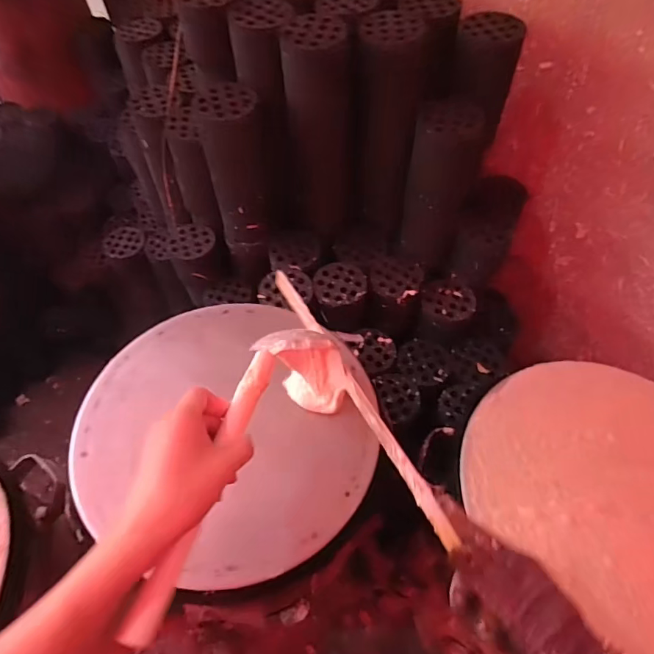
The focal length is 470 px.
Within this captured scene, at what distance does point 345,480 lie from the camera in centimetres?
55.8

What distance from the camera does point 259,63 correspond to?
728 mm

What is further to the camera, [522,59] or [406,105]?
[522,59]

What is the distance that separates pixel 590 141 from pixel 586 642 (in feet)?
2.764

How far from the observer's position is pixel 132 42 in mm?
952

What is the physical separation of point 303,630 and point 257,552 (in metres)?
0.831

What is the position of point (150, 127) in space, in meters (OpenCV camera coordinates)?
(-0.323, -0.365, 0.856)

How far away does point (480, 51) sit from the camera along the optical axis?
689mm

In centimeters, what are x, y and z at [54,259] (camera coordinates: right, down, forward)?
(-79.2, -19.7, 135.8)

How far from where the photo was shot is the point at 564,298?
112.4cm

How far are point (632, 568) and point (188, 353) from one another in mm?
590

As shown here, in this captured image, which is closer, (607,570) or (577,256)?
(607,570)

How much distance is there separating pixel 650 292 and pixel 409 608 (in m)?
0.808

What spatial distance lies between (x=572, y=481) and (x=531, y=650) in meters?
0.264

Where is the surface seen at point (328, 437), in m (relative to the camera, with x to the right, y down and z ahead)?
(0.002, 0.138, 0.586)

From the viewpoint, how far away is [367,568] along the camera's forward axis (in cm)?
96.7

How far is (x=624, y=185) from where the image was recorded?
883 millimetres

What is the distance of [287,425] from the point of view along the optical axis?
1.957ft

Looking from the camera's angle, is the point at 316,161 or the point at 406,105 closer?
the point at 406,105

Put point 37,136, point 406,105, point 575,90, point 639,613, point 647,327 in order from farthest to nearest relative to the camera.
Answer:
point 37,136 → point 647,327 → point 575,90 → point 406,105 → point 639,613

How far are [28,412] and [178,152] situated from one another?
103.4 cm

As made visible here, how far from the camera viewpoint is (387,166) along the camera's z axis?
828 mm

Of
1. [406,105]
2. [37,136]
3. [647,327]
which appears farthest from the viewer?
[37,136]
